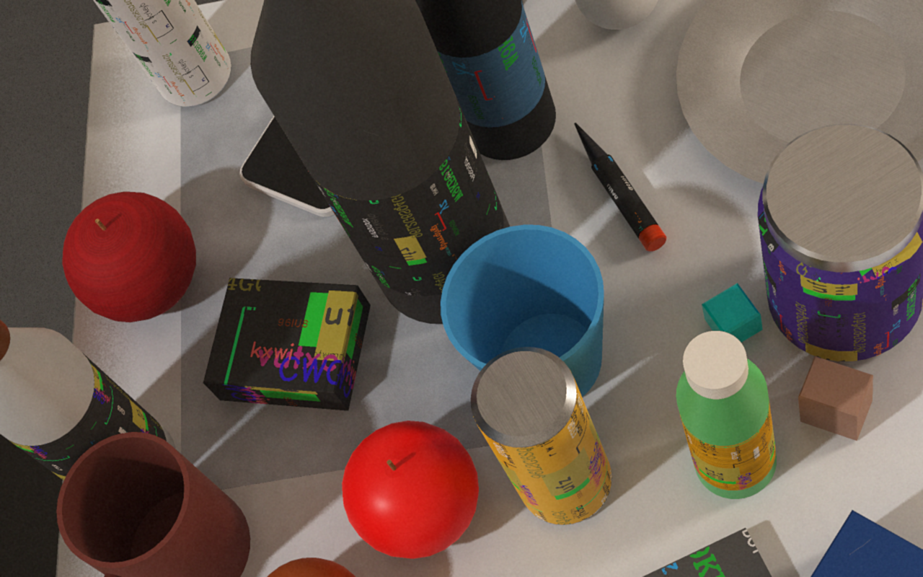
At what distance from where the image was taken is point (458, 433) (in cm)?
90.7

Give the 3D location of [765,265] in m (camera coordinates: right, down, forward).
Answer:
(0.163, -0.012, 0.836)

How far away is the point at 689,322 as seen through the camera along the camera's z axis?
90.5 centimetres

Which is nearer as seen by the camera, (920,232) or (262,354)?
(920,232)

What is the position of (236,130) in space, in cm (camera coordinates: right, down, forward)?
(-15.0, -10.6, 103.9)

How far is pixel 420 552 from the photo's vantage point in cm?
84.1

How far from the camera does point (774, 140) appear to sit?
0.939m

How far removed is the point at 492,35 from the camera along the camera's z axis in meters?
0.869

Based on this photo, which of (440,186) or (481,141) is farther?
(481,141)

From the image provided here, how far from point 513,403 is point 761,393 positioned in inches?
4.81

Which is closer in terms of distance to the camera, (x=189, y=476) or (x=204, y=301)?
(x=189, y=476)

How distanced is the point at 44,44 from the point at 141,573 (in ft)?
5.512

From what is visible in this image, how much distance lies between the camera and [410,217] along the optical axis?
2.704 feet

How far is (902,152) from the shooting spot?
783 mm

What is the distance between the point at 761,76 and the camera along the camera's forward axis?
962mm

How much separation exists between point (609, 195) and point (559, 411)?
0.228m

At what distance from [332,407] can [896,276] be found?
0.338 m
